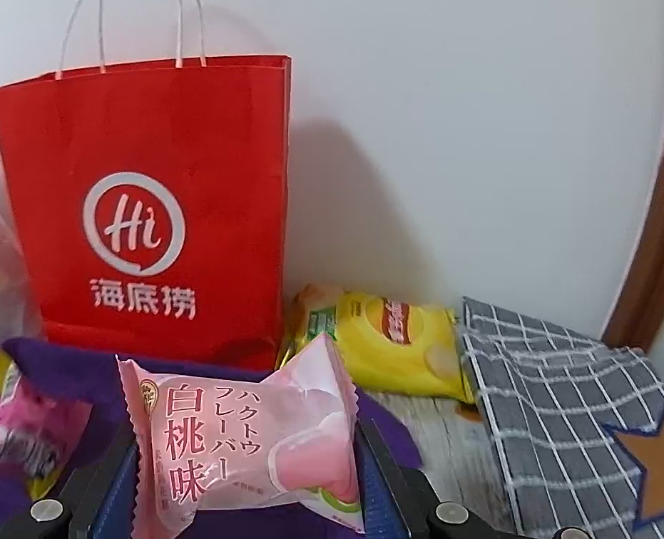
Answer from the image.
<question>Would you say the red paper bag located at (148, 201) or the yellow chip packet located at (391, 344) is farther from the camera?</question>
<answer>The yellow chip packet</answer>
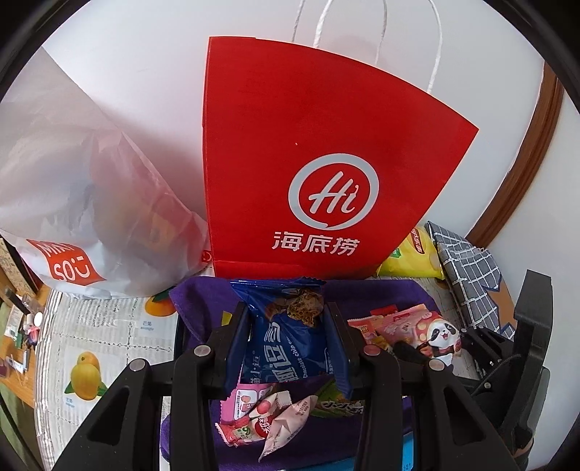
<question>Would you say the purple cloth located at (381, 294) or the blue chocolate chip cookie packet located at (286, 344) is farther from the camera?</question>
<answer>The purple cloth</answer>
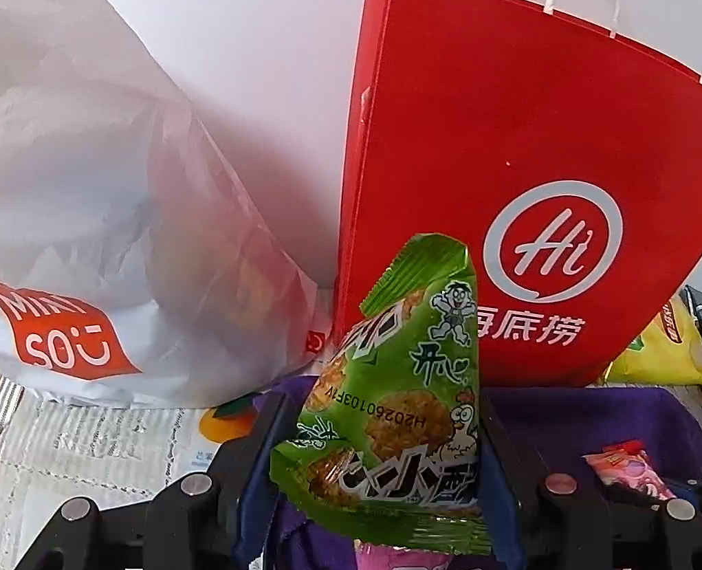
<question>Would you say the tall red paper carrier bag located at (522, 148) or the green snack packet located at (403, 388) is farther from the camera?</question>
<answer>The tall red paper carrier bag</answer>
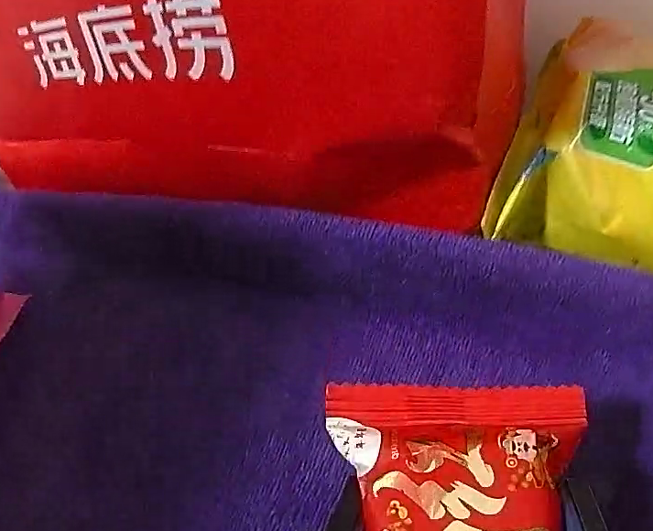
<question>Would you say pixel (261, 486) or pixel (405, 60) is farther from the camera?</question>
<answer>Pixel (261, 486)</answer>
